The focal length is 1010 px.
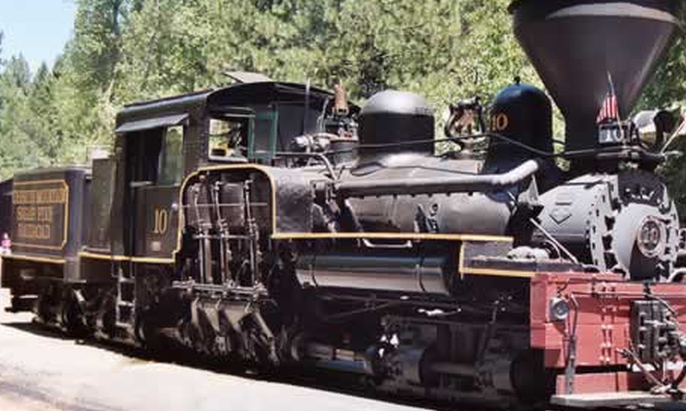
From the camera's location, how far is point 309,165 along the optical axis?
38.6 feet

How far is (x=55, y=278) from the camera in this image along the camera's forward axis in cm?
1538

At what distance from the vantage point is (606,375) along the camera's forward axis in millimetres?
8512

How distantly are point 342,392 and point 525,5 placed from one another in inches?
169

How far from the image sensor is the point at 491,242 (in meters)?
8.86

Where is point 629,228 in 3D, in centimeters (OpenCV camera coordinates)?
(251, 21, 883)

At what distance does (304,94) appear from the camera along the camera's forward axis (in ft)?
41.1

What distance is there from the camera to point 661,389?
28.2 ft

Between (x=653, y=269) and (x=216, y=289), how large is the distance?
4946mm

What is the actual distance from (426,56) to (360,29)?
90.2 inches

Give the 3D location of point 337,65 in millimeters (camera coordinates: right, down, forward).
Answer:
(-137, -3622, 26186)

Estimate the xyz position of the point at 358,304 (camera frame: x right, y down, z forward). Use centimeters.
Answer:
(17, 106, 1087)

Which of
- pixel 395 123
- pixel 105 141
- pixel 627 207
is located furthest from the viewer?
pixel 105 141

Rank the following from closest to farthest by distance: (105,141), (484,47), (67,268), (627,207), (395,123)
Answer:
1. (627,207)
2. (395,123)
3. (67,268)
4. (484,47)
5. (105,141)

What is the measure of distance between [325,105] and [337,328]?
280cm

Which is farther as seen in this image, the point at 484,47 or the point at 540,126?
the point at 484,47

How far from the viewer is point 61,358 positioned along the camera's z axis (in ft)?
41.5

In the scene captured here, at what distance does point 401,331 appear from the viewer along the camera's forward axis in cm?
990

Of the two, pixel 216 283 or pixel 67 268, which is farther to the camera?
pixel 67 268

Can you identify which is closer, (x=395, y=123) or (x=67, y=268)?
(x=395, y=123)

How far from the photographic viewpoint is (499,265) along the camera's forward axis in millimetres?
8515

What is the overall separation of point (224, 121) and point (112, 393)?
12.4 ft

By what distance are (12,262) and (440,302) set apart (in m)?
9.80
